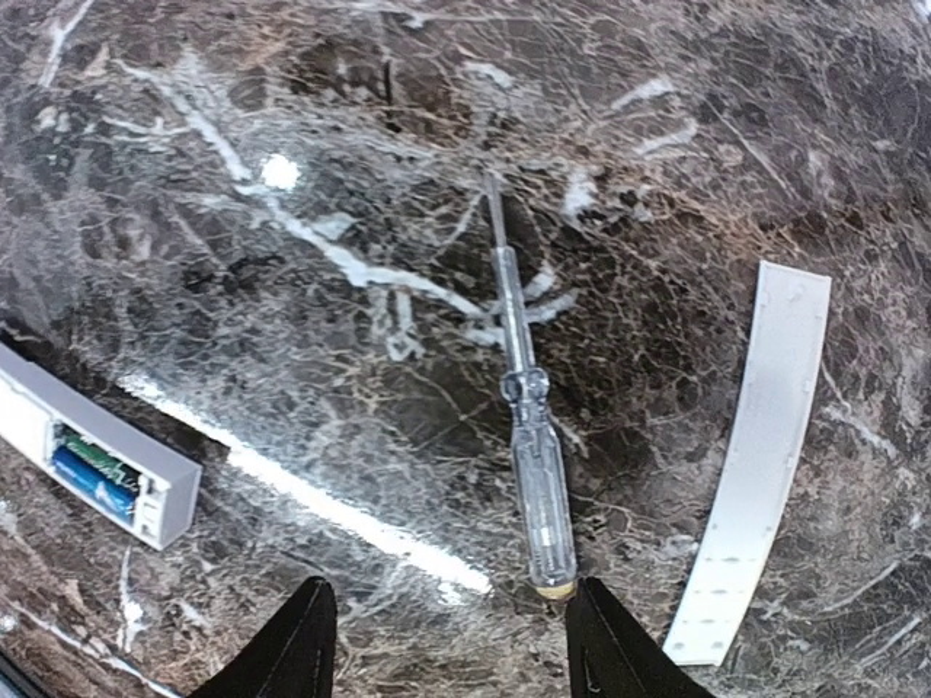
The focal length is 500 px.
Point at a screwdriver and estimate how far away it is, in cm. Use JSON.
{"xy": [534, 450], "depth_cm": 14.8}
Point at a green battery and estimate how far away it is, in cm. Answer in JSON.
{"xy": [111, 468], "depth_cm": 14.2}
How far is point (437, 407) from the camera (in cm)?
15.1
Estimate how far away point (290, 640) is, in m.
0.067
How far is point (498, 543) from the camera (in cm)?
15.4
